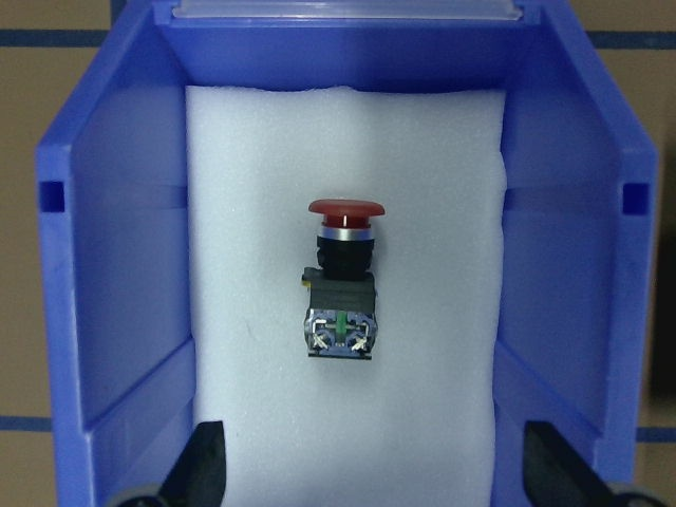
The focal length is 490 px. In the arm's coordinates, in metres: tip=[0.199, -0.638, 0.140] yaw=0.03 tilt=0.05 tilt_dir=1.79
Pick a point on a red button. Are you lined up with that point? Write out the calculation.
Red button: at (345, 213)
Where the gripper would land: (368, 357)
Error right in the image ≈ -0.010 m
Error up in the image ≈ 0.073 m
Image right, in the arm's axes = (cos(yaw), sin(yaw)) = (cos(0.03), sin(0.03)) = (1.000, 0.030)
Image up, in the arm's axes = (-sin(yaw), cos(yaw)) = (-0.030, 1.000)
Move = error right * image right + error up * image up = -0.010 * (1.000, 0.030) + 0.073 * (-0.030, 1.000) = (-0.012, 0.073) m
New position = tip + move = (0.199, -0.638) + (-0.012, 0.073) = (0.187, -0.565) m
Distance to move = sqrt((-0.012)^2 + 0.073^2) = 0.074 m
Lined up (within 0.02 m)? 0.074 >= 0.02, so no
